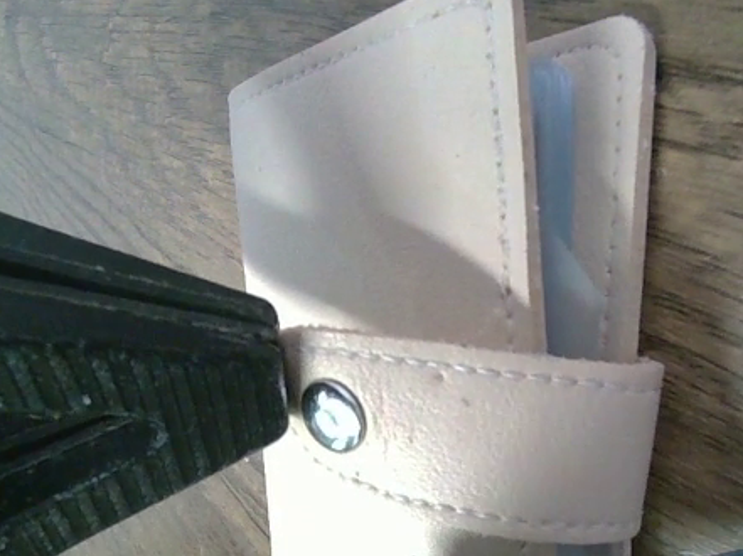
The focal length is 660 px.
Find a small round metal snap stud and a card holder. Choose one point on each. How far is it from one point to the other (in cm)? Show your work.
Small round metal snap stud: pixel (331, 406), depth ≈ 7.9 cm
Card holder: pixel (383, 145), depth ≈ 8.7 cm
Gap across the image ≈ 3.5 cm
Depth gap = 8.7 - 7.9 = 0.8 cm
Total distance = √(gap across the image² + depth gap²) = √(3.5² + 0.8²) = 3.6 cm
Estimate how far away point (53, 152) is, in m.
0.270
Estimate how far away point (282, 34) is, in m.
0.135
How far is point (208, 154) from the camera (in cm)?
16.7
